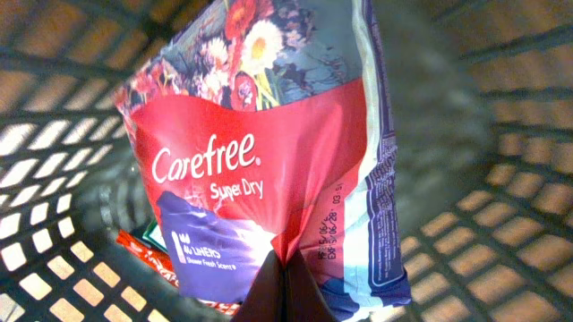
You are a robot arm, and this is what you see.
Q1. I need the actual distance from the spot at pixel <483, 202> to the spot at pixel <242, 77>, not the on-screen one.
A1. It comes to 22.1 centimeters.

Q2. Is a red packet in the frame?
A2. Yes.

